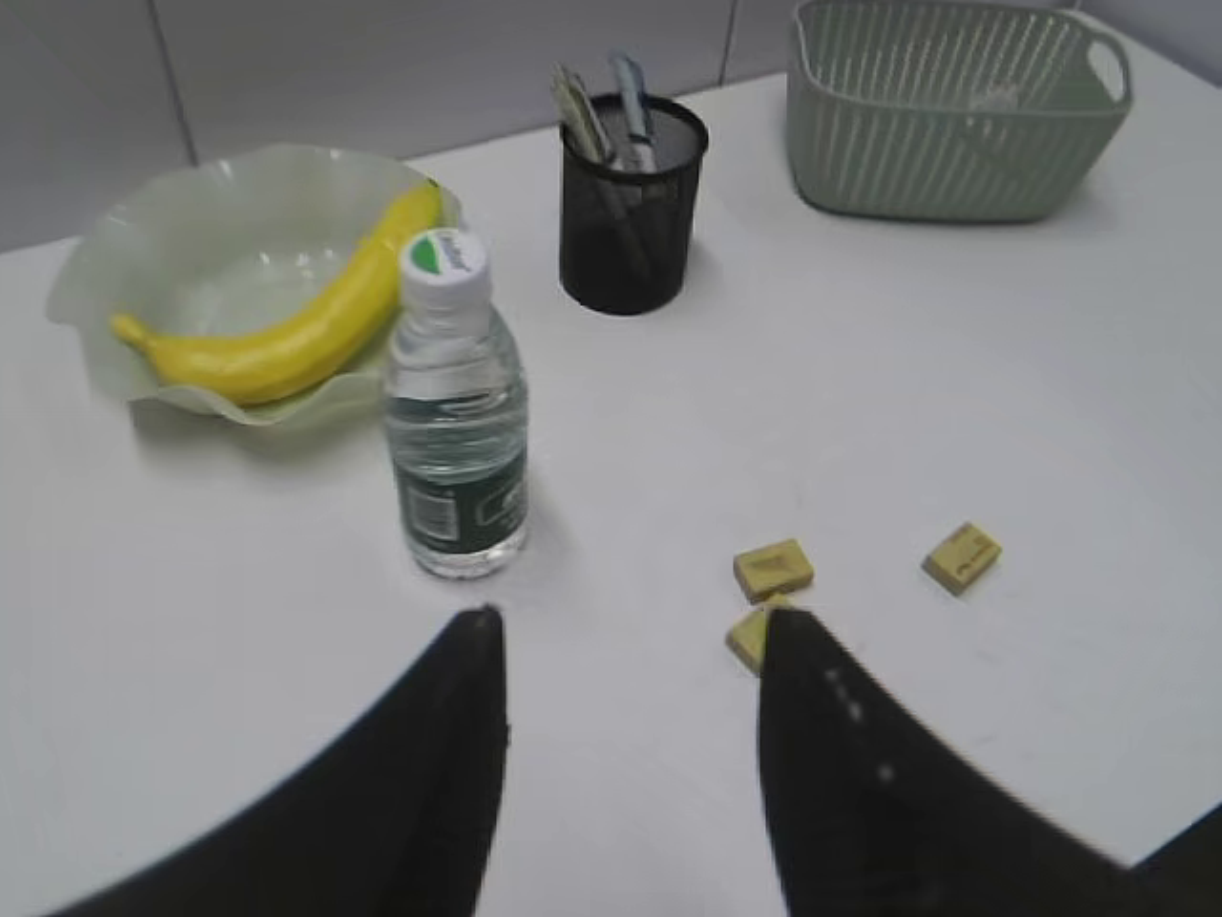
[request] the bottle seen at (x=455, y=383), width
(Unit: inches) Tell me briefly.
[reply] About 2.1 inches across.
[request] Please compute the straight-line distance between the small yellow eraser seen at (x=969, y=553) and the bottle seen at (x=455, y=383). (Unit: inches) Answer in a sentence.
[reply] My estimate is 10.2 inches.
